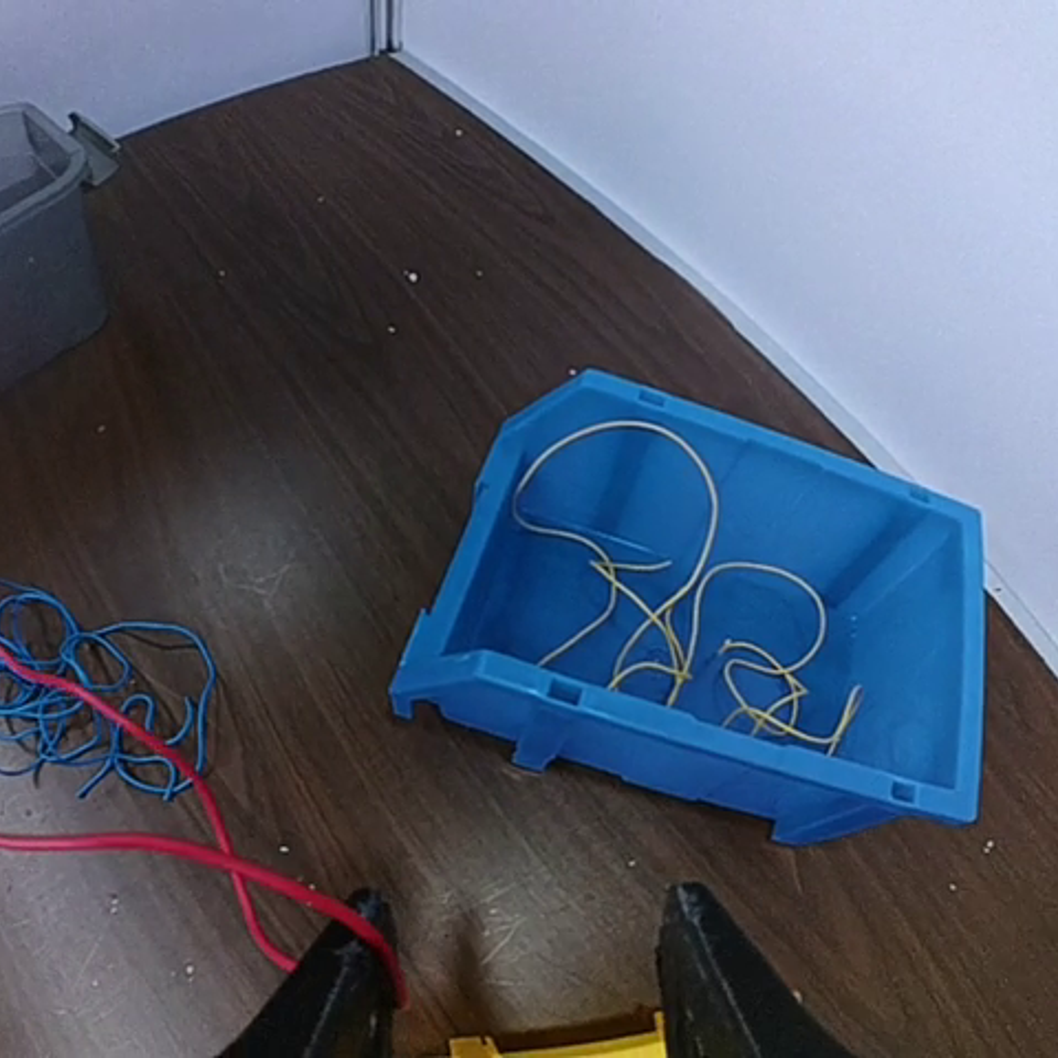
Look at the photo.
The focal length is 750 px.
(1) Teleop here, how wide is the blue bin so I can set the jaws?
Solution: That'd be about 168 millimeters.
